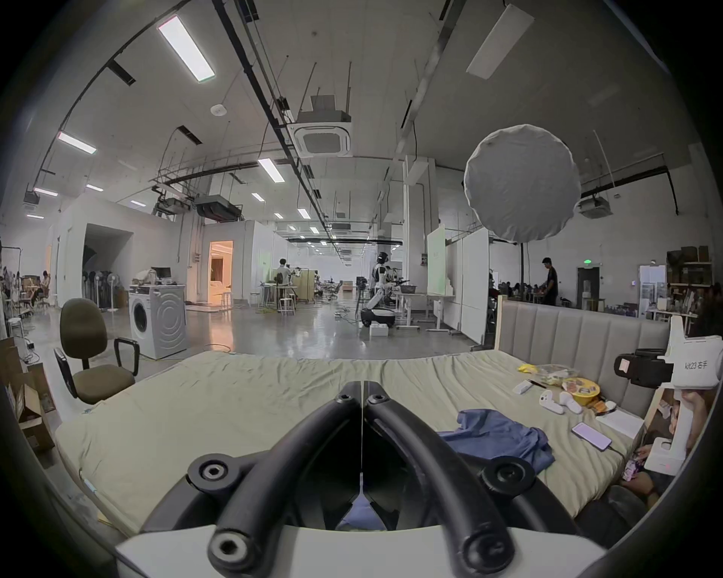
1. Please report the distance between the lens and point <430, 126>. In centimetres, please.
approx. 438.2 cm
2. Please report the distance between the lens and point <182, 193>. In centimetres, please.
approx. 493.4 cm
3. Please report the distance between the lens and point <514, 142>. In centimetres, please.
approx. 84.8 cm
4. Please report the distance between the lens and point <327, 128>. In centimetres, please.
approx. 265.7 cm
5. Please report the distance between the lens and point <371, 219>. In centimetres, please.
approx. 813.9 cm
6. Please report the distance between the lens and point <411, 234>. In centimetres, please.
approx. 618.6 cm
